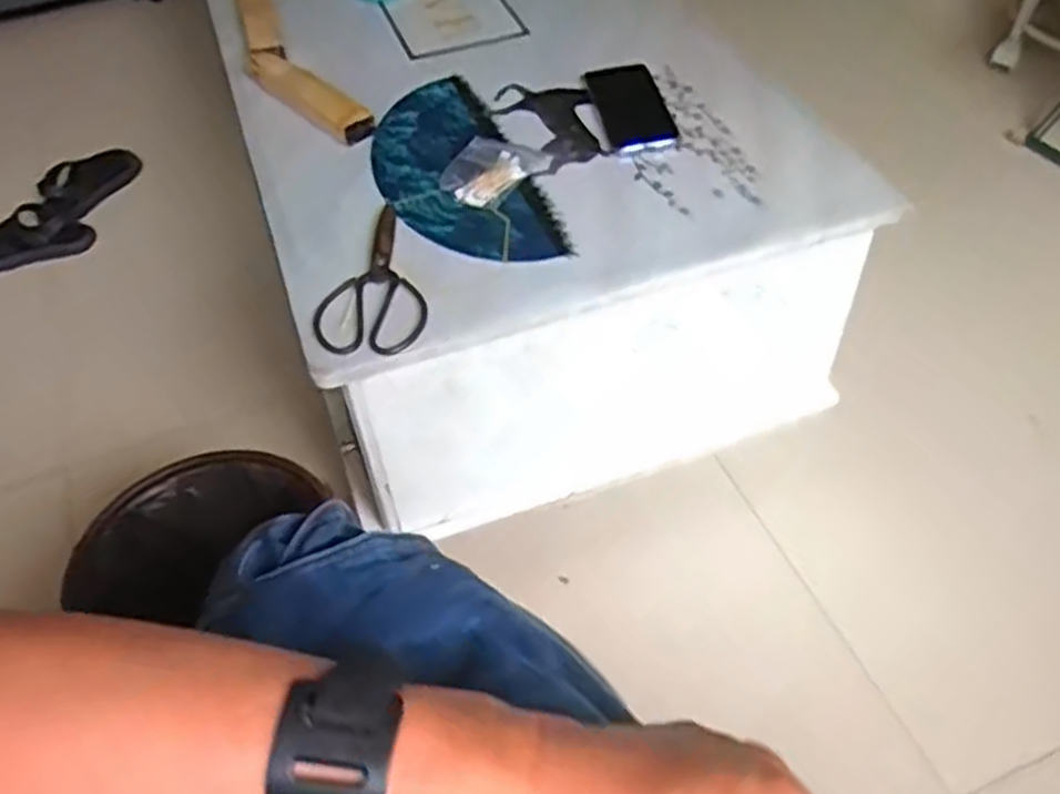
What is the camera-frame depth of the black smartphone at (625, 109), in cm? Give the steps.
Edge pixels: (616, 66), (647, 150)
True size across the line of sight ≈ 9.9 cm
Size in pixels = √((647 − 616)² + (150 − 66)²) = 90 px
Focal length ≈ 880 px
Depth = focal length × true size ÷ size in pixels = 880 × 9.9 ÷ 90 = 96.8 cm
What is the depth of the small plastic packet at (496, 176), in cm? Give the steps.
Edge pixels: (456, 200), (536, 149)
True size across the line of sight ≈ 9.9 cm
Size in pixels = √((536 − 456)² + (200 − 149)²) = 95 px
Depth = focal length × true size ÷ size in pixels = 880 × 9.9 ÷ 95 = 91.7 cm
